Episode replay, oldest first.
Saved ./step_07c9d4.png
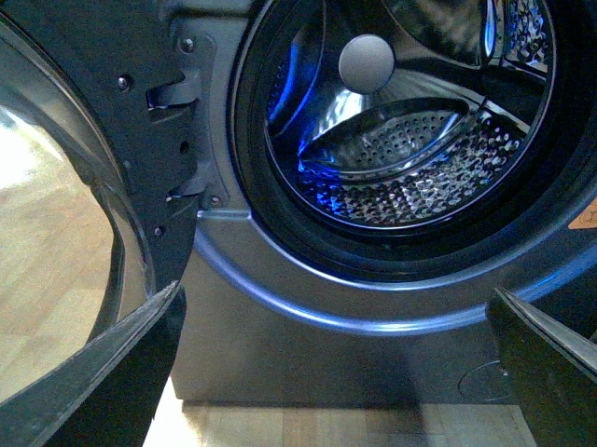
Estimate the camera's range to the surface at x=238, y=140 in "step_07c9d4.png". 0.348 m
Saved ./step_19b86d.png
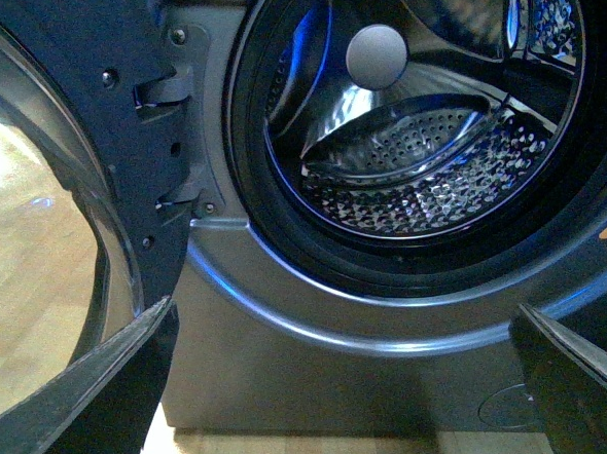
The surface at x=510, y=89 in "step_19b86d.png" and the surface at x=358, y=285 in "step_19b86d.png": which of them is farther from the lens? the surface at x=510, y=89 in "step_19b86d.png"
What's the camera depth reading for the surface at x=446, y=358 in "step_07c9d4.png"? 0.521 m
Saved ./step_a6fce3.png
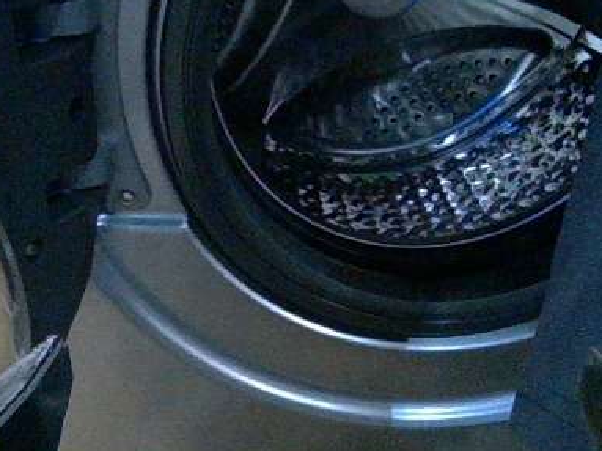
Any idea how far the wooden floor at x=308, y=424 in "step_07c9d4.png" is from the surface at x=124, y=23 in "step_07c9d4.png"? 0.578 m
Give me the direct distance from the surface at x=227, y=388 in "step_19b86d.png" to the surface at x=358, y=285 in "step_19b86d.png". 0.226 m
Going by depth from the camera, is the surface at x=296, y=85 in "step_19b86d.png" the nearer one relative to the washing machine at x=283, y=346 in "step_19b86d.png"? no
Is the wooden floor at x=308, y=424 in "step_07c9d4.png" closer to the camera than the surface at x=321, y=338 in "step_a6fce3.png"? no
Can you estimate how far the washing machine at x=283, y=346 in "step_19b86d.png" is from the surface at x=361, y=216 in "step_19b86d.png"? 0.341 m
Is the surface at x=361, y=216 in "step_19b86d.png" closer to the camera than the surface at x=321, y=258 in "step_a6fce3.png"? no
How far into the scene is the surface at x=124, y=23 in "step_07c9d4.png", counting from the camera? 0.229 m
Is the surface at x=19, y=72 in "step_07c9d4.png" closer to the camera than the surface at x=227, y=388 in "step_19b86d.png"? yes
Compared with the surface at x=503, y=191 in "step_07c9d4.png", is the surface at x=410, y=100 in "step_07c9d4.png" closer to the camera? no
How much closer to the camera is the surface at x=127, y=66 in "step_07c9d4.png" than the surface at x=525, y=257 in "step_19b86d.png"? 0.193 m
